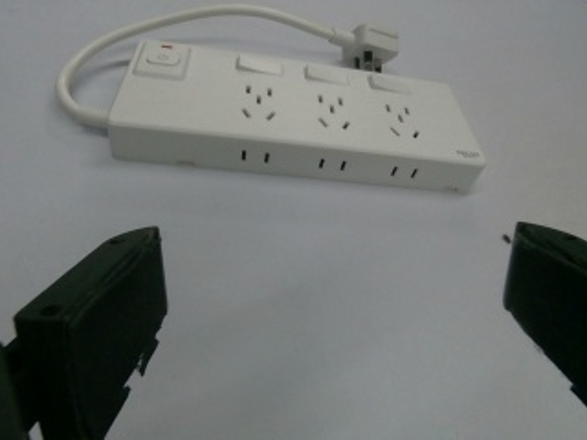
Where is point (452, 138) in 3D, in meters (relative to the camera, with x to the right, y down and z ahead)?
(0.097, -0.050, 0.244)

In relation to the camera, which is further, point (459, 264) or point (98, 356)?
point (459, 264)

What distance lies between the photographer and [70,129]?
223 mm

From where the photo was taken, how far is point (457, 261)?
0.213 metres

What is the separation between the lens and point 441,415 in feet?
0.524

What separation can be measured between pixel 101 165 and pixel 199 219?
0.062 metres

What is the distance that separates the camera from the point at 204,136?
0.683 ft

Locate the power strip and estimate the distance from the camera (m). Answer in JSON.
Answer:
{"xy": [299, 129], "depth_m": 0.222}

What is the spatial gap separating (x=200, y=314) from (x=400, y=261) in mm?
104

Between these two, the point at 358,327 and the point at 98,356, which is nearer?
the point at 98,356

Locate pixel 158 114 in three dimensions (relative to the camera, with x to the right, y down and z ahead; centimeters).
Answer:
(-7.1, -5.6, 20.8)

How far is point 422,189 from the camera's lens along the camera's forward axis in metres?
0.245

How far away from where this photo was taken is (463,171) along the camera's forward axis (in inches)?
9.29

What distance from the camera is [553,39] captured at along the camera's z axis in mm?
454

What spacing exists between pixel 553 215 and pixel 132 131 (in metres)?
0.257

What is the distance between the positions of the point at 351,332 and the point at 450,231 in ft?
0.303

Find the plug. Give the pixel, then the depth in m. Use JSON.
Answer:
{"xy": [369, 46], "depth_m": 0.293}

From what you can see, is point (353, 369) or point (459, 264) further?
point (459, 264)

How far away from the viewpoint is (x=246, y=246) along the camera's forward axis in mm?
194
